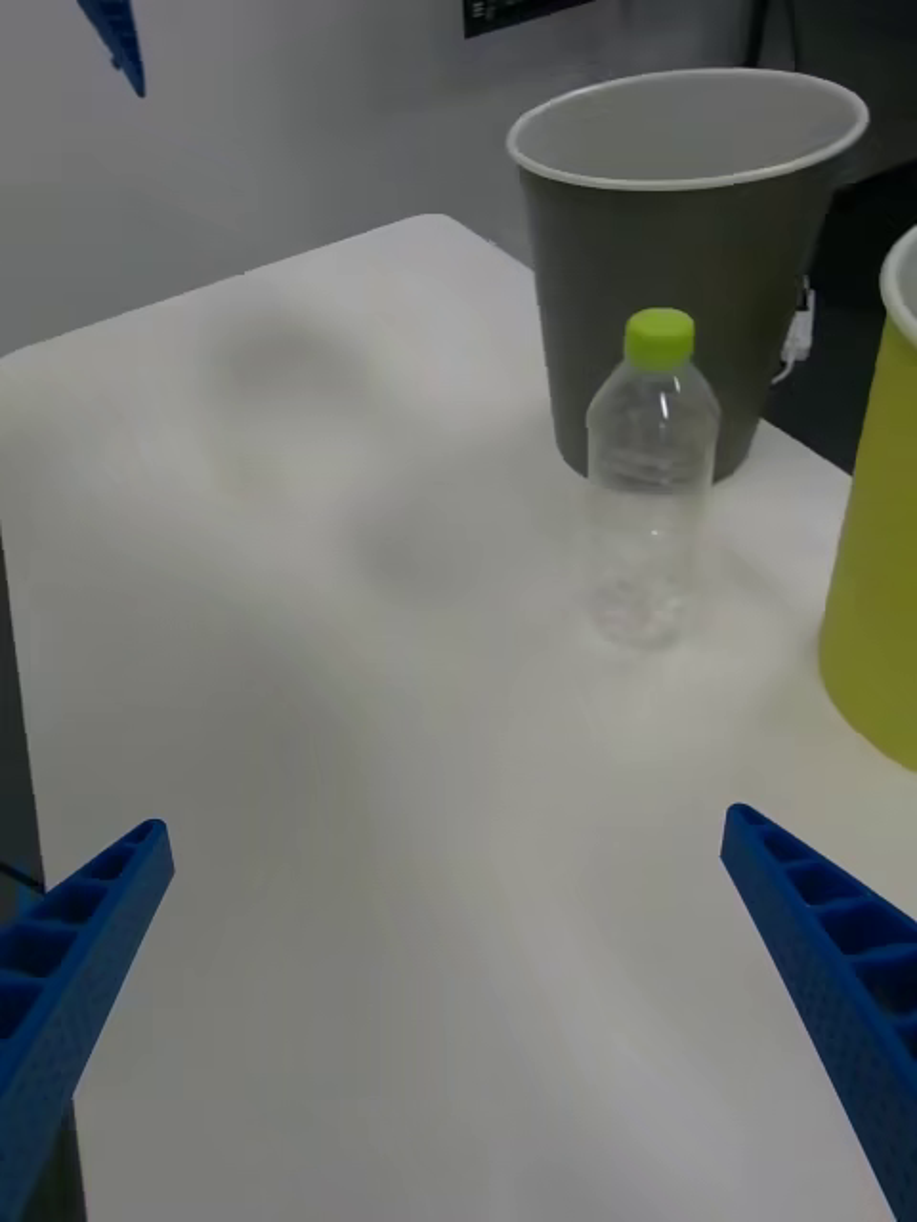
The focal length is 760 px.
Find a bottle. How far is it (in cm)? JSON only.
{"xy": [654, 508], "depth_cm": 38.9}
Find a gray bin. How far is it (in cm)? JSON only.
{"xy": [677, 247], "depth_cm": 41.3}
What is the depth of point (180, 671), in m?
0.51
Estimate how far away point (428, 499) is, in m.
0.60
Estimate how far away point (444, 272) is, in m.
0.87
